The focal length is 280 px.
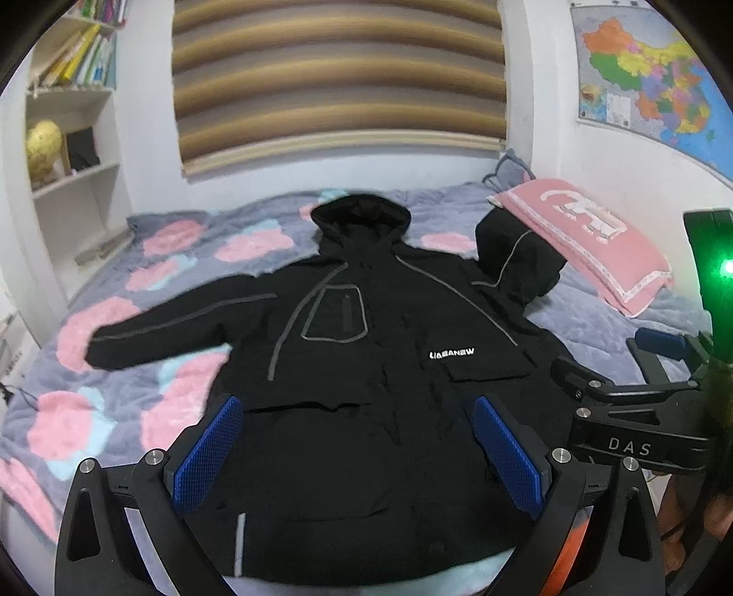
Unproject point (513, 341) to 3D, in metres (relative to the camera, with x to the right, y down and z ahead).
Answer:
(0.208, 0.042, 0.351)

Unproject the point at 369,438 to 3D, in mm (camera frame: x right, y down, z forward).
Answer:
(7, 125, 259)

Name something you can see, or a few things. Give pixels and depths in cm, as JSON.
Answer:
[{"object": "large black hooded jacket", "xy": [367, 367], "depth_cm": 32.5}]

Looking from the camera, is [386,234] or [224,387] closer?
[224,387]

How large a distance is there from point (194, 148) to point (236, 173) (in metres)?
0.202

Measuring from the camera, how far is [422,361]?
0.325 m

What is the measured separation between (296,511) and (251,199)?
1050 mm

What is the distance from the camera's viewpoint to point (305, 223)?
0.862 meters

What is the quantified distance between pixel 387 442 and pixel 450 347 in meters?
0.148

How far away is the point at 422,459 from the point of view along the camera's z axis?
0.246 m

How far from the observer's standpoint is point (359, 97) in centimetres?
78.9

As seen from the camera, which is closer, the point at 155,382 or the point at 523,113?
the point at 155,382

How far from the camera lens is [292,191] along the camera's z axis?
99.5 centimetres

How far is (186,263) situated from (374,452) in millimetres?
759

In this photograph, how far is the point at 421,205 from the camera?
3.153ft

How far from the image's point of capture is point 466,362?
316 millimetres

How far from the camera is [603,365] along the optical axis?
37.6 centimetres

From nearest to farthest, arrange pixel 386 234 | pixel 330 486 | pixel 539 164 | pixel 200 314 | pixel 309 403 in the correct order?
pixel 330 486
pixel 309 403
pixel 200 314
pixel 386 234
pixel 539 164
